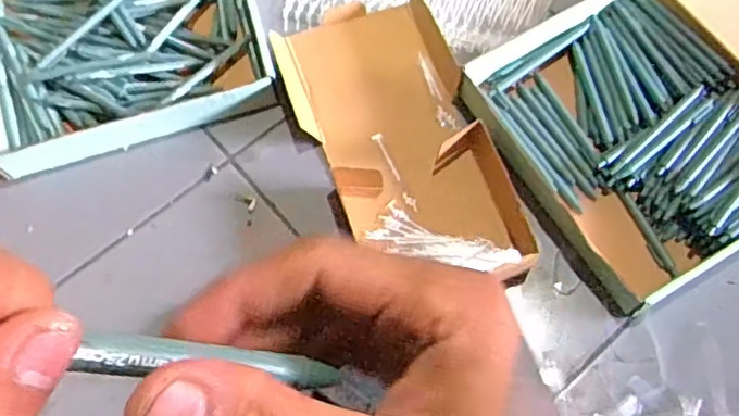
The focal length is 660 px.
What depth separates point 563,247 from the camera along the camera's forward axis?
2.118 feet

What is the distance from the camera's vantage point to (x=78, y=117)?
71.9 cm

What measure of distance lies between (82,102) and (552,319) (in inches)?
21.37

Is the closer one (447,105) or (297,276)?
(297,276)

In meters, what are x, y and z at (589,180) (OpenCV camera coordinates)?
(0.222, -0.028, 0.650)

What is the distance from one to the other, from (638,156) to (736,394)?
23.9cm

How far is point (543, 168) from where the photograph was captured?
2.173 ft

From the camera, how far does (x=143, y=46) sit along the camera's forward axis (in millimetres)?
742

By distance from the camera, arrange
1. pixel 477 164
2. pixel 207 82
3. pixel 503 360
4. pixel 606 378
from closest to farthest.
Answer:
pixel 503 360 < pixel 606 378 < pixel 477 164 < pixel 207 82

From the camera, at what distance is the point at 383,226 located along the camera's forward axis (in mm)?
669

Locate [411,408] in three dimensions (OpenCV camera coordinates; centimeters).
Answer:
(1.1, 5.1, 16.9)

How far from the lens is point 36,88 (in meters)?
0.72

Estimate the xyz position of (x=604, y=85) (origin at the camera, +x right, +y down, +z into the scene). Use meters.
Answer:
(0.254, -0.133, 0.694)

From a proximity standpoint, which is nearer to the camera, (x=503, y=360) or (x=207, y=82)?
(x=503, y=360)

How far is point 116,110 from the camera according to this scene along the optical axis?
0.72 m

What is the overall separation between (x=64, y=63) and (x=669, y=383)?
2.292 feet

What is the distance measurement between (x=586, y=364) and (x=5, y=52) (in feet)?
2.27

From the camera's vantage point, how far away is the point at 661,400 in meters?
0.59

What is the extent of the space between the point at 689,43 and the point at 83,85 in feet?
2.16

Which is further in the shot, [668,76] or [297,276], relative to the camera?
[668,76]

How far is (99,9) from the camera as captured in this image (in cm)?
74.8

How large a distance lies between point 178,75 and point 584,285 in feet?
1.59

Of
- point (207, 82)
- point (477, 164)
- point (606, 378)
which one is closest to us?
point (606, 378)
